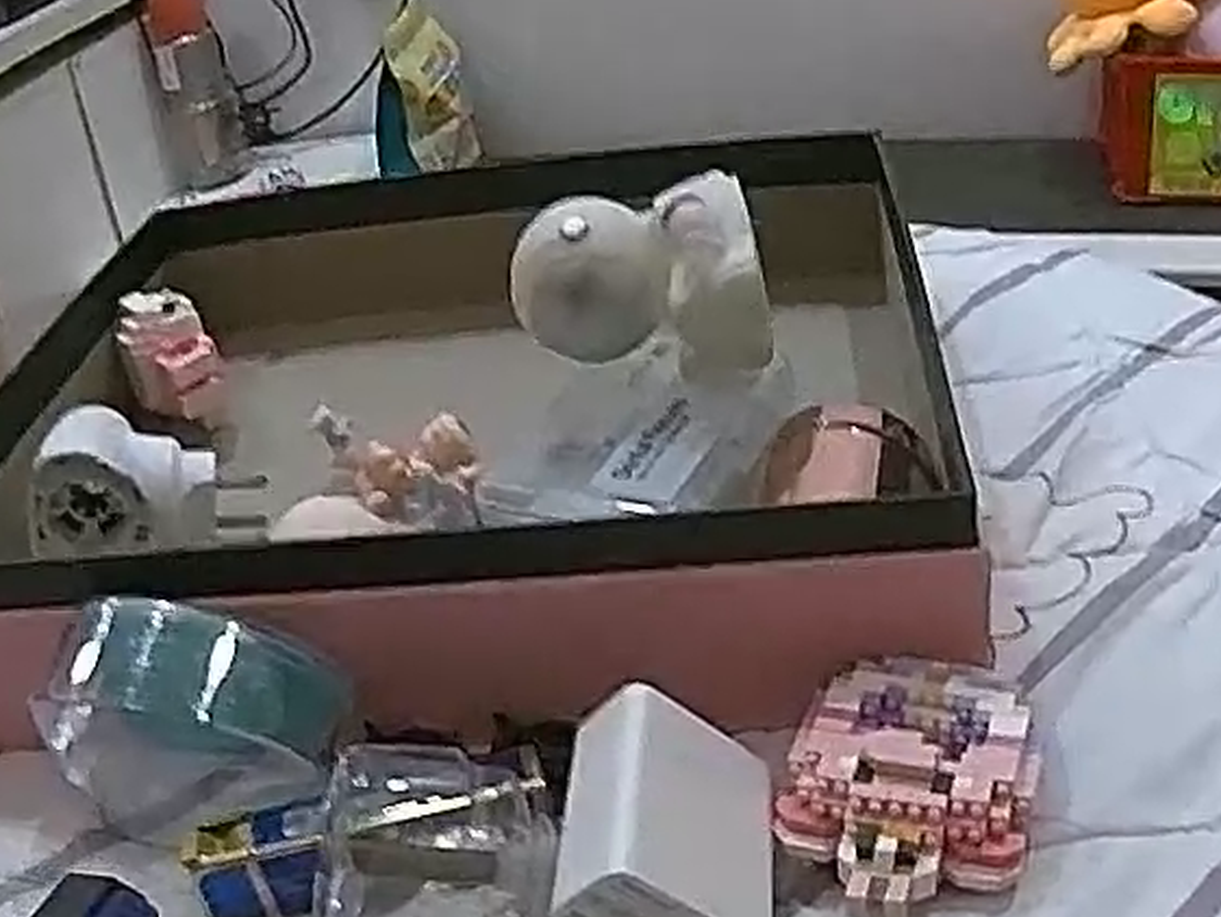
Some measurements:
1. From the camera's view, does putting your hand on the right side of the pink toy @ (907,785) and pushing move the pink toy toward the white charger?
yes
2. To get the pink toy sliding away from the white charger, which side of it do I hit, left or right, camera view?
left
